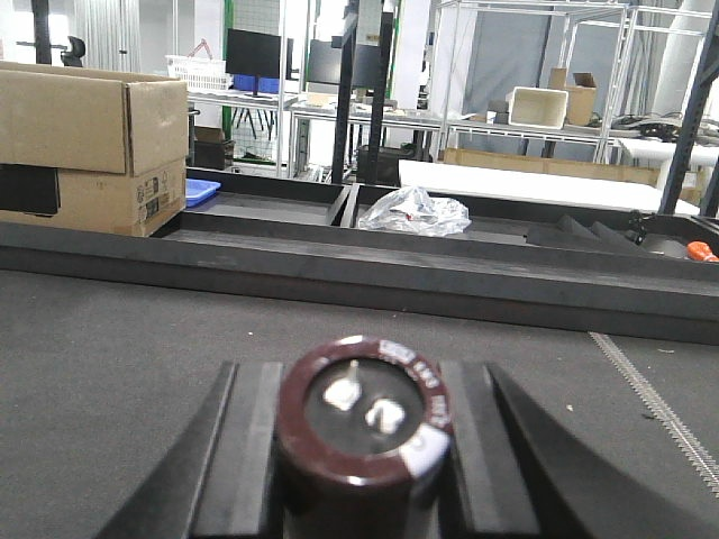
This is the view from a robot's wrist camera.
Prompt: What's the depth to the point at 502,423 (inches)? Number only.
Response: 3.6

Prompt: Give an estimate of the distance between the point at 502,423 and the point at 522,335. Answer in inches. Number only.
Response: 29.1

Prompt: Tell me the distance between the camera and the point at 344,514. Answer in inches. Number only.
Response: 3.2

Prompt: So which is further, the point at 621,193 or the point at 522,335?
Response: point at 621,193

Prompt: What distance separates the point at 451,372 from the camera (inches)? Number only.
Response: 4.1

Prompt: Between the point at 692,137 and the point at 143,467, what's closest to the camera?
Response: point at 143,467

